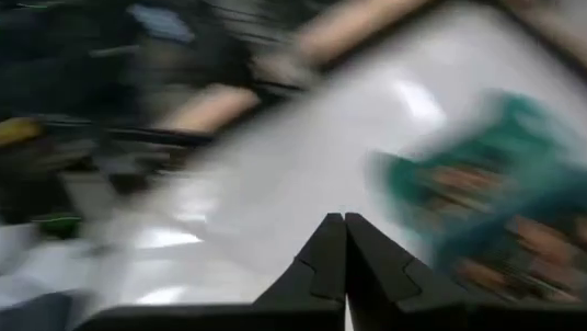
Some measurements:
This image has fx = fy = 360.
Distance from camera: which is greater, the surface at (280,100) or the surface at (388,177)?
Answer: the surface at (280,100)
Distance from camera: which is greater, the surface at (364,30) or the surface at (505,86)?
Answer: the surface at (364,30)
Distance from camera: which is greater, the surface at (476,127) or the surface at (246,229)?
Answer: the surface at (246,229)
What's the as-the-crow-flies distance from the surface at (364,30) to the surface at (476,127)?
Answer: 12.2 inches
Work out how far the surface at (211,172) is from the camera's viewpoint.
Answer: 24.2 inches
